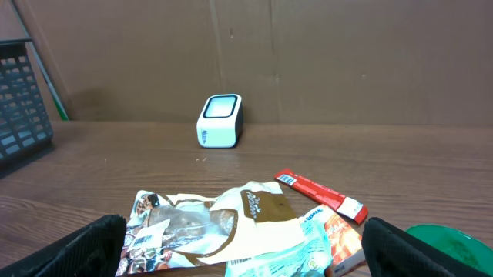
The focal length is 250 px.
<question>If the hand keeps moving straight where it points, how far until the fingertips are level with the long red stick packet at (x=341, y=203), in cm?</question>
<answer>Roughly 20.4 cm ahead of the tips.</answer>
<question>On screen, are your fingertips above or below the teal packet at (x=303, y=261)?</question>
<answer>In the picture, the fingertips are above the teal packet at (x=303, y=261).</answer>
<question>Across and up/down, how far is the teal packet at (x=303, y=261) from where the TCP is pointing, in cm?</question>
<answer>Slide 5.7 cm right and 13.8 cm down.</answer>
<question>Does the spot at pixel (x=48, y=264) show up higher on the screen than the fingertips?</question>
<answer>No.</answer>
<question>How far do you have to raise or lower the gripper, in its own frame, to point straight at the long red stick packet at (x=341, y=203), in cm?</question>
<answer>You'd move 15.4 cm down.</answer>
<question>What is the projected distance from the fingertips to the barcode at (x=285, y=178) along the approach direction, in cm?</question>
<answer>28.5 cm more.</answer>
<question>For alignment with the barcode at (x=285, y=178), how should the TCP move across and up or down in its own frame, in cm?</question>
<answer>It's 6.7 cm right and 16.7 cm down.</answer>
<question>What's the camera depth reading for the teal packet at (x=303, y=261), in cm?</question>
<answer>Its depth is about 24.0 cm.</answer>
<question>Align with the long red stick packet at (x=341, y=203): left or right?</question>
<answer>Right, that's it.</answer>
